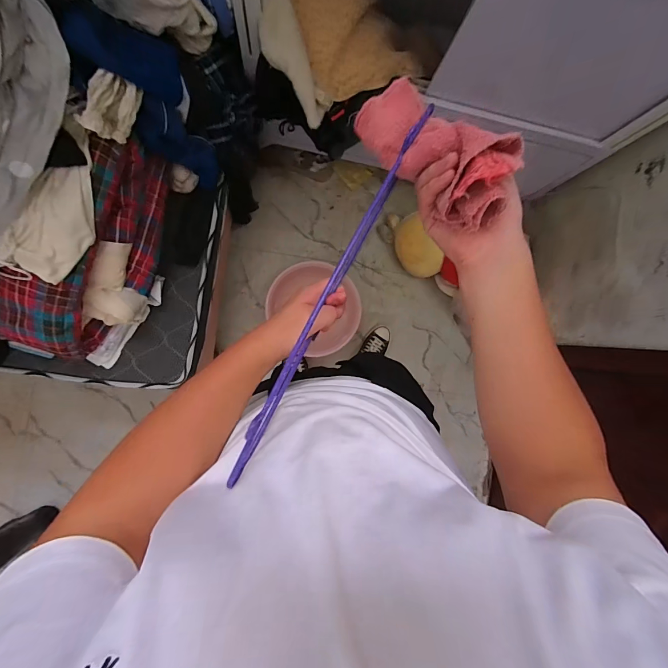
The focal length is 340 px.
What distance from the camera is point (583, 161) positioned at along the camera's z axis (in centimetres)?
106.6

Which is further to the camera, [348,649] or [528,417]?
[528,417]

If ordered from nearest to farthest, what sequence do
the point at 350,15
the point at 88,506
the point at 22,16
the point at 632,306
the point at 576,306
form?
the point at 88,506, the point at 22,16, the point at 350,15, the point at 632,306, the point at 576,306

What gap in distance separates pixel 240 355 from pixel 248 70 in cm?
91.3

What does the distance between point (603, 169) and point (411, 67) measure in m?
0.669

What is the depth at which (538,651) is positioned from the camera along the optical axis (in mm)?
159

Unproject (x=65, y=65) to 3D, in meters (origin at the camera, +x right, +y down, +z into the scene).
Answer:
(-0.440, -0.439, 0.565)

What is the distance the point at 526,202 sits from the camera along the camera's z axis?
131.9 centimetres

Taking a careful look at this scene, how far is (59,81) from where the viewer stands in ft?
1.887

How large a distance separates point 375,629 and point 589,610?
0.118 meters

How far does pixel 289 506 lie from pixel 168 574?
0.272ft

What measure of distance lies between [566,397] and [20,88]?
2.934 feet

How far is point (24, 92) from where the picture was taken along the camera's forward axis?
0.564m

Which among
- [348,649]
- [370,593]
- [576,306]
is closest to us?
[348,649]

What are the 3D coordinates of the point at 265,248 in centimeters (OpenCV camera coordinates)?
(-27.7, -34.7, 140.1)

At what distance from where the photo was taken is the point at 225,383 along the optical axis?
0.380 m

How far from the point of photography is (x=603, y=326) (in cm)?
108.0

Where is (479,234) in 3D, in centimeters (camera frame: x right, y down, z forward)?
(14.2, -9.7, 33.5)

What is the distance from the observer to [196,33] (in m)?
0.780

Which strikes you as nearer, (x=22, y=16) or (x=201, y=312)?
(x=22, y=16)

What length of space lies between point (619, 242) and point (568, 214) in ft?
0.746

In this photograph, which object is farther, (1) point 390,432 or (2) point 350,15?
(2) point 350,15

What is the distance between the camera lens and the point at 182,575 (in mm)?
199
